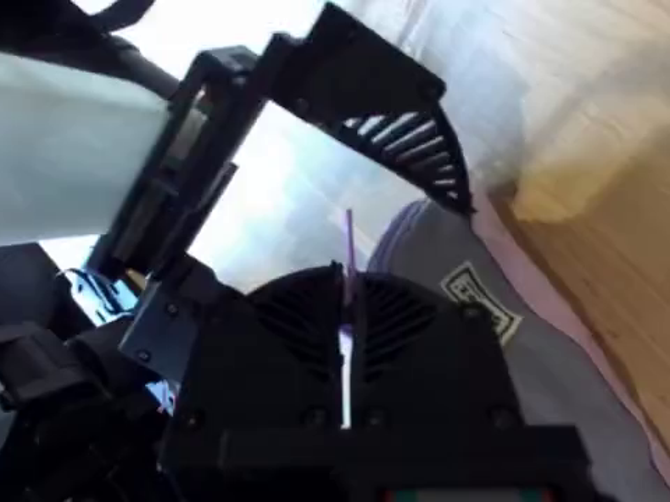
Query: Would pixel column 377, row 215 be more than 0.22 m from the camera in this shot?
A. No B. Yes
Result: B.
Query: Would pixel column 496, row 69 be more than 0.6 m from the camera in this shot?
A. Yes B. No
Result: B.
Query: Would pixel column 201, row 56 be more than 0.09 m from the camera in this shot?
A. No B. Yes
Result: B.
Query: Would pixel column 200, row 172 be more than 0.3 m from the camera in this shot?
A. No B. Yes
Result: A.
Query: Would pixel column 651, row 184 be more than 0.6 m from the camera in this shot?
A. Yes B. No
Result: B.
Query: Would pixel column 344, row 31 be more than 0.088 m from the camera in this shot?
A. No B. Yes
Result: B.
